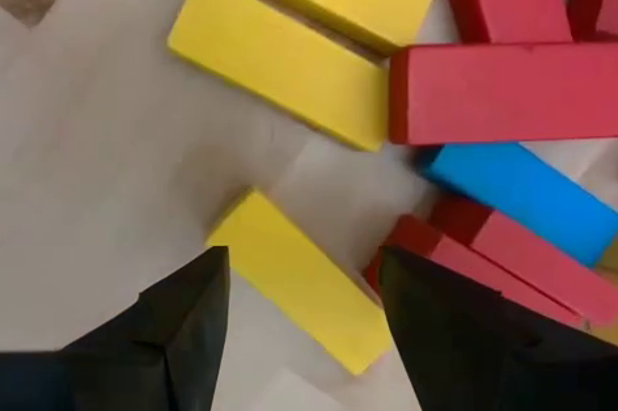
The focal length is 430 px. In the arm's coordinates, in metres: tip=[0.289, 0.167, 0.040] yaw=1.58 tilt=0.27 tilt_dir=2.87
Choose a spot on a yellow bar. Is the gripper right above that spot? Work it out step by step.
Yellow bar: pixel (304, 279)
Going straight down, the gripper lands at: (289, 237)
Error right in the image ~ 0.006 m
Error up in the image ~ -0.014 m
Image right, in the arm's axes = (cos(yaw), sin(yaw)) = (cos(1.58), sin(1.58)) = (-0.009, 1.000)
Image up, in the arm's axes = (-sin(yaw), cos(yaw)) = (-1.000, -0.009)
Move = error right * image right + error up * image up = 0.006 * (-0.009, 1.000) + (-0.014) * (-1.000, -0.009) = (0.014, 0.006) m
Target = tip + move = (0.289, 0.167) + (0.014, 0.006) = (0.303, 0.173) m
Length of the move = sqrt(0.014**2 + 0.006**2) = 0.015 m
Lined up (within 0.02 m)? 0.015 < 0.02, so yes
